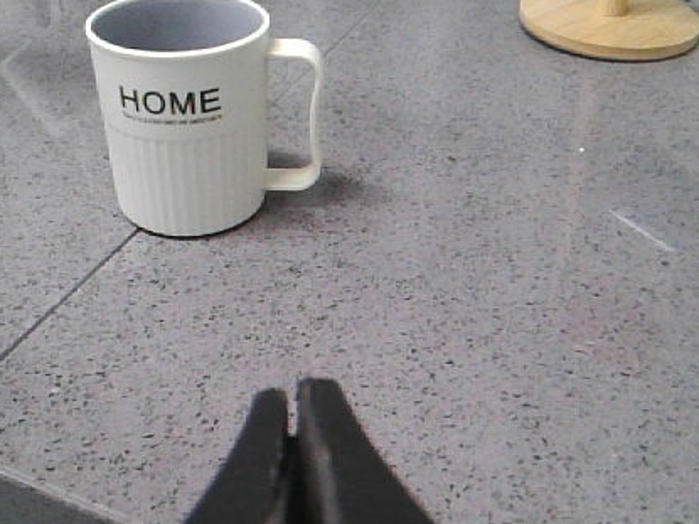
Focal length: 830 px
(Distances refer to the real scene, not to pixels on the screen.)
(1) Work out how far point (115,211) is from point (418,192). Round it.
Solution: 16 centimeters
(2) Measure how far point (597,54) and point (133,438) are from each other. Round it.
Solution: 43 centimeters
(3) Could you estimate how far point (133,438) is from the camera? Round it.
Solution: 30 centimeters
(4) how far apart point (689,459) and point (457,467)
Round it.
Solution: 8 centimeters
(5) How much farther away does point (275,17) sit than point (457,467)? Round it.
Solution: 34 centimeters
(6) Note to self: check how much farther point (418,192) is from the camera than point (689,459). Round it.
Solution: 13 centimeters
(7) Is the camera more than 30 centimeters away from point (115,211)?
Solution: Yep
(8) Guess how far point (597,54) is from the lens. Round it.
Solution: 58 centimeters
